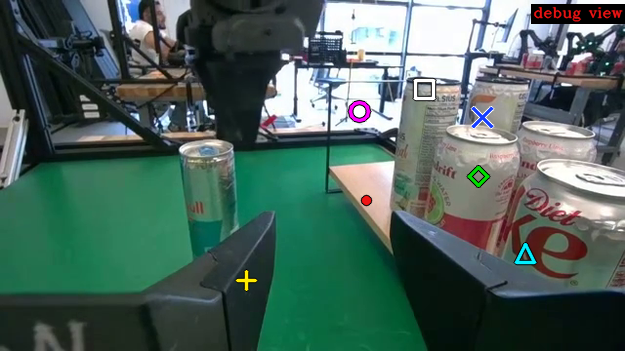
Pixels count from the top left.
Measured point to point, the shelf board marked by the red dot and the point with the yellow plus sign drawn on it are 360 millimeters apart.
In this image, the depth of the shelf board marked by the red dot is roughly 421 millimeters.
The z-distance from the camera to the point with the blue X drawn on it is 337 millimeters.
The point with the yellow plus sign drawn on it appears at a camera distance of 72 millimeters.
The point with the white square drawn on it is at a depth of 297 millimeters.
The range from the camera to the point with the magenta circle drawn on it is 3406 millimeters.
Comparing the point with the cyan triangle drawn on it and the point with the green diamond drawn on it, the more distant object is the point with the green diamond drawn on it.
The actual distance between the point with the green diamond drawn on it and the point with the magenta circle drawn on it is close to 3256 millimeters.
